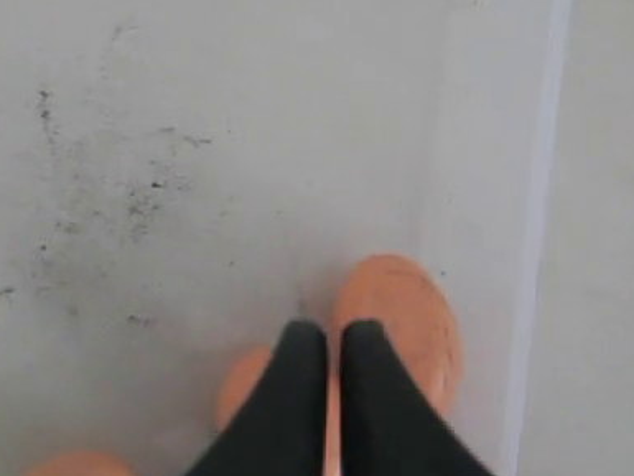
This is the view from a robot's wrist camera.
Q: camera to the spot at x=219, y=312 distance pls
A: 28.9 cm
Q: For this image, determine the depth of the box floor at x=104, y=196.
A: 28.4 cm
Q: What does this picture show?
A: A dark gripper reaches toward smooth, rounded orange-brown objects that look like eggs.
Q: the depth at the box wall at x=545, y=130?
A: 32.3 cm
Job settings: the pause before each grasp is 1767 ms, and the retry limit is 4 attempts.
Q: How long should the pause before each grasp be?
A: The pause before each grasp should be 1767 ms.
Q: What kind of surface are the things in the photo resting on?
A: They are on a pale grey surface with dark specks scattered on part of it.
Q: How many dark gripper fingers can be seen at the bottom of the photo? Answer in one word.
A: Two
